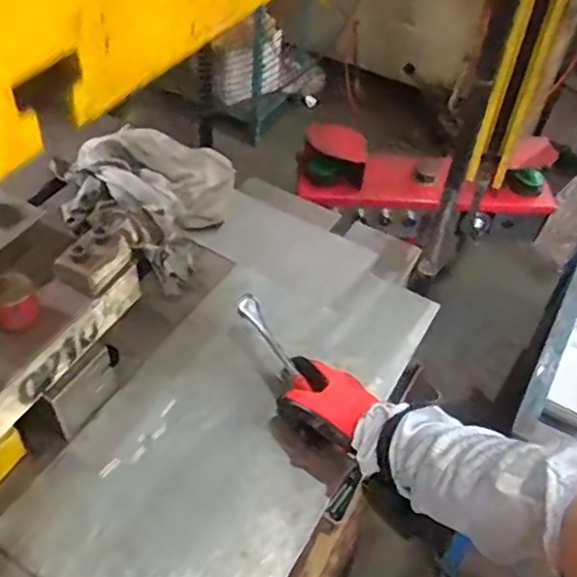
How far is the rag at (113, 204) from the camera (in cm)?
87.6
